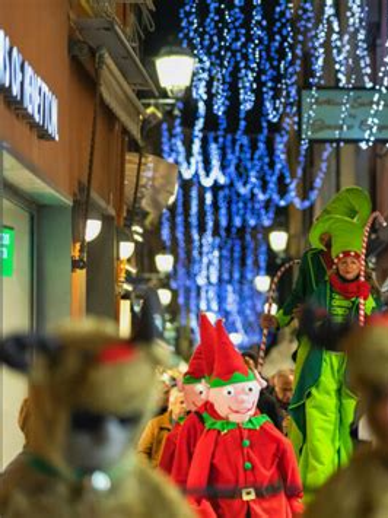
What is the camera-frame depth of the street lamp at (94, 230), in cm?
1793.8
